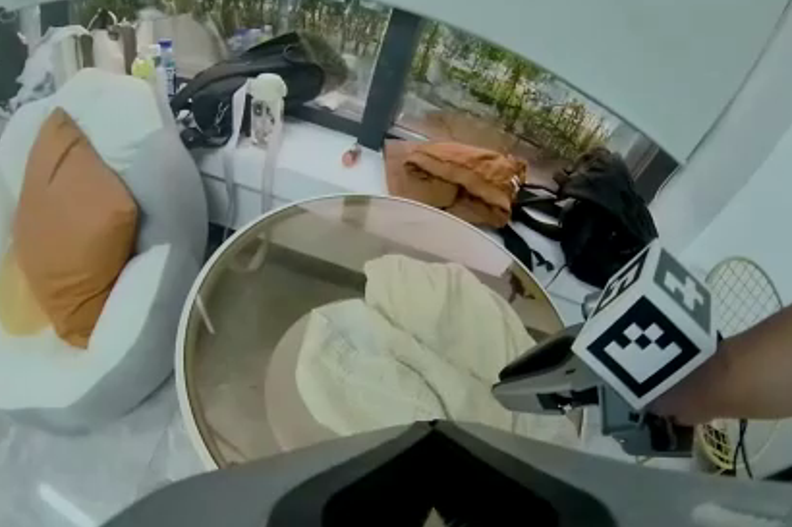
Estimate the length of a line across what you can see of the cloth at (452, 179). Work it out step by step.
Physical size ~ 35.1 cm
Edge pixels: (385, 162), (514, 195)
Apparent size = sqrt((514 - 385)**2 + (195 - 162)**2) = 133 px
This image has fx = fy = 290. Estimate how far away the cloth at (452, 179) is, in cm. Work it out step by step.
Depth = focal length * physical size / apparent size = 290 * 35.1 / 133 = 76.5 cm
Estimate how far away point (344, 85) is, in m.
0.910
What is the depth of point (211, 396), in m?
0.264
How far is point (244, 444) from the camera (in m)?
0.254
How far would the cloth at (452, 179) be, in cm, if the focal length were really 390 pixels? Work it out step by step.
Depth = focal length * physical size / apparent size = 390 * 35.1 / 133 = 102.9 cm
